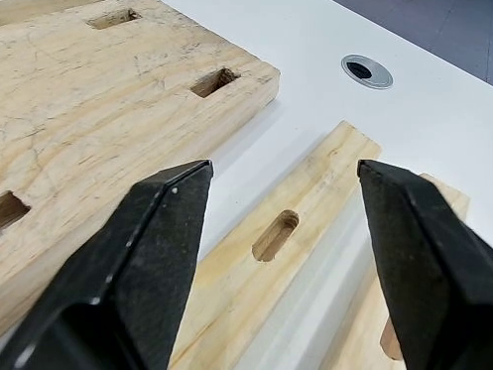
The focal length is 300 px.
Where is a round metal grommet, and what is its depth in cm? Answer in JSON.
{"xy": [363, 69], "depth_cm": 31.9}
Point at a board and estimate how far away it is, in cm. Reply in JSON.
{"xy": [244, 276], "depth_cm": 12.7}
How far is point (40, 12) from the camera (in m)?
0.222
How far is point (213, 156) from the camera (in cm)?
19.1
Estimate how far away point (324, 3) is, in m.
0.407
